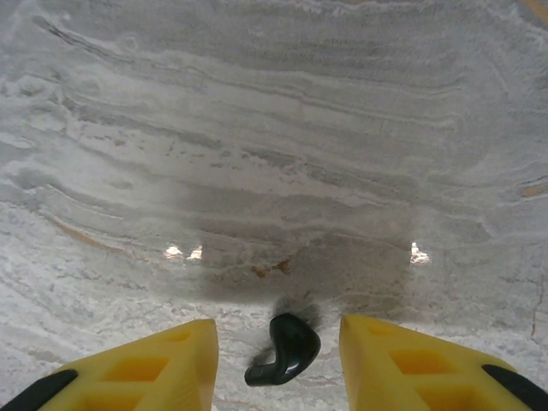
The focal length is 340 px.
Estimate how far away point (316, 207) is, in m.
0.09
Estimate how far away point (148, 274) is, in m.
0.11
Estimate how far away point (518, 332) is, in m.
0.10
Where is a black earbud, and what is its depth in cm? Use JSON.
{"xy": [295, 342], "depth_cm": 9.8}
